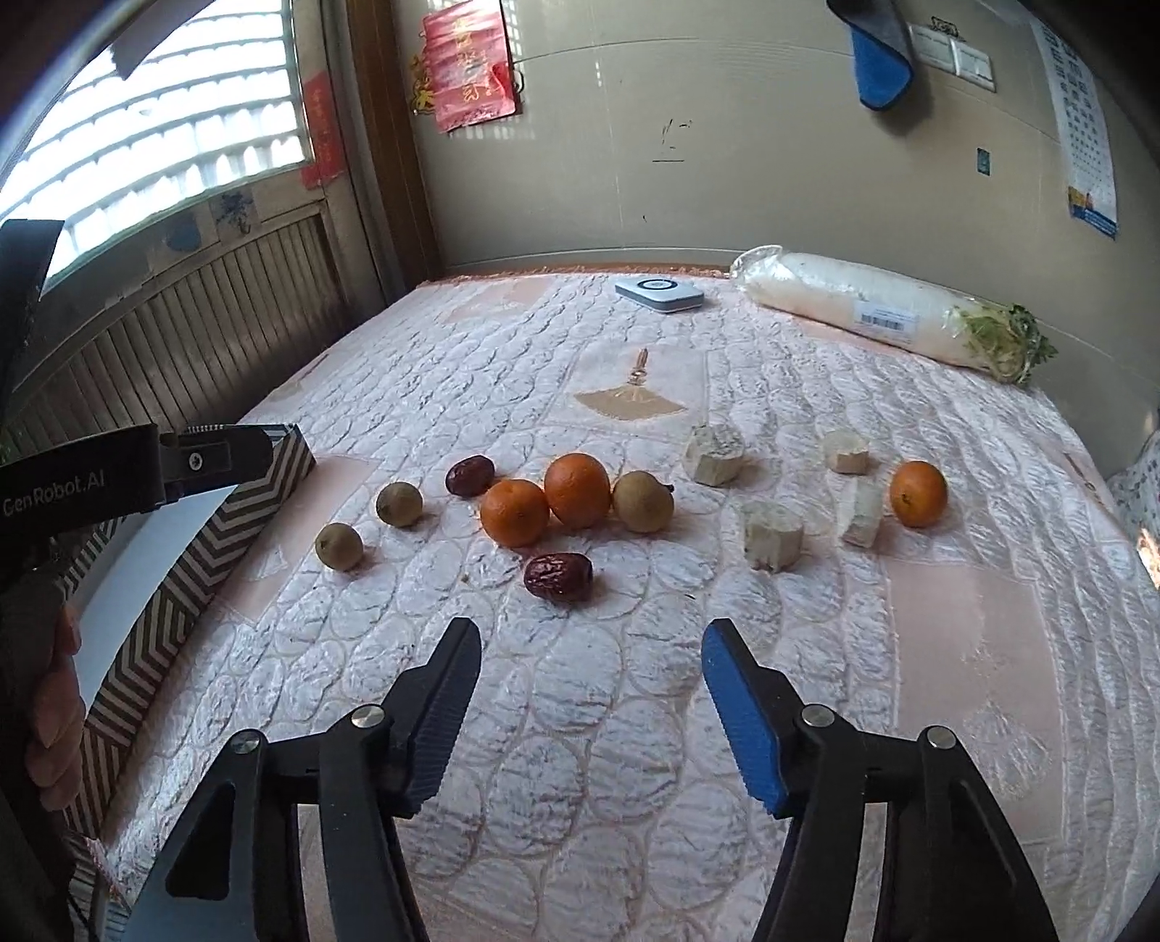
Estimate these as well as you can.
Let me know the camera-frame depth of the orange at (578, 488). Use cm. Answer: approx. 19.5 cm
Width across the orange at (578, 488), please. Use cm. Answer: approx. 2.9 cm
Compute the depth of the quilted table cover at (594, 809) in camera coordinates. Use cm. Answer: approx. 12.2 cm
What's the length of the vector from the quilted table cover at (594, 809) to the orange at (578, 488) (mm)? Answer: approx. 129 mm
